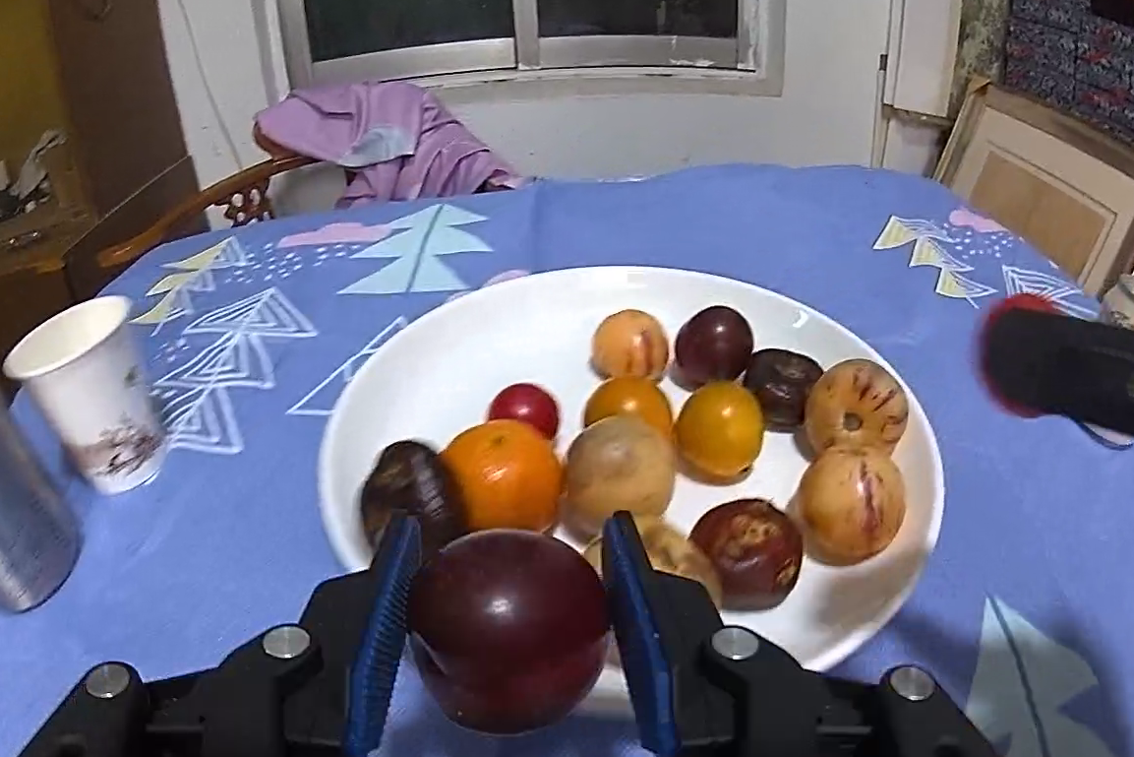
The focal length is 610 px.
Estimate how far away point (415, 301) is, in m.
0.386
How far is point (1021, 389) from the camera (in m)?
0.084
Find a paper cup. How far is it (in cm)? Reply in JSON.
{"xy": [83, 368], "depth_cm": 22.4}
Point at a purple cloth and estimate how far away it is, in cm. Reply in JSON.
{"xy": [399, 147], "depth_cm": 95.3}
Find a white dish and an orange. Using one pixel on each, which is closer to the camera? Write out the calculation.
White dish: at (432, 382), depth ~ 29.2 cm
Orange: at (624, 395), depth ~ 23.5 cm
Depths: 23.5 < 29.2
Answer: orange
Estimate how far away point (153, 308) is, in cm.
41.4
